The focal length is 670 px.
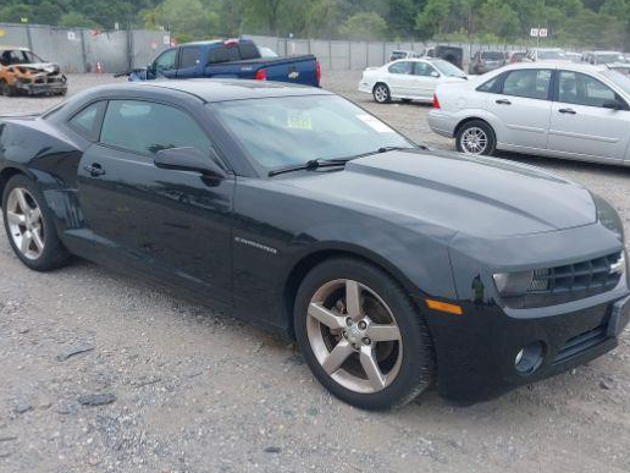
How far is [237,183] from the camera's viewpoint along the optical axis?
3.63 metres

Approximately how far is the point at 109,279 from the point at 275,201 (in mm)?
2140

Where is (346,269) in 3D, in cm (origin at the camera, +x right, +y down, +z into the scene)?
(15, 15, 314)

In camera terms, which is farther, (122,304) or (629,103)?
(629,103)

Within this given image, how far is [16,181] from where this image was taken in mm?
5172

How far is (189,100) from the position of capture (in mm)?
4084

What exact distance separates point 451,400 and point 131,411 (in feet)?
5.07

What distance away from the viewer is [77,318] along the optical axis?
4.38 m

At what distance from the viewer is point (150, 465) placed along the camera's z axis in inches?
114

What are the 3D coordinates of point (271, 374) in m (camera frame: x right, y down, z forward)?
(-0.23, 0.75, 3.64)

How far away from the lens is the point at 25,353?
3895 millimetres

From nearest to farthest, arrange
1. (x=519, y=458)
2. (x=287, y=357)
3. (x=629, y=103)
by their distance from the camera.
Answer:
(x=519, y=458) < (x=287, y=357) < (x=629, y=103)

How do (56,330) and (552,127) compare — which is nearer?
(56,330)

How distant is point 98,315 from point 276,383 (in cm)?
151

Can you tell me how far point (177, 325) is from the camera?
425 cm

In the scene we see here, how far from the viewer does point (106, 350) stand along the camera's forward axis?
394 centimetres

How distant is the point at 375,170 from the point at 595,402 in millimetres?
1666

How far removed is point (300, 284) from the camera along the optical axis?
3414 mm

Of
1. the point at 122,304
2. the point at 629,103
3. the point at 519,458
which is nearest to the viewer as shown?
the point at 519,458

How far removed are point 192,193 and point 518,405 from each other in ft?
6.83

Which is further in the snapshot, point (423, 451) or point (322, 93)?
point (322, 93)

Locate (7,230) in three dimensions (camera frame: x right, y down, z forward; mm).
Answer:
(-2446, -49, 5388)

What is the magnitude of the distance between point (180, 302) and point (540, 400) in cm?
244
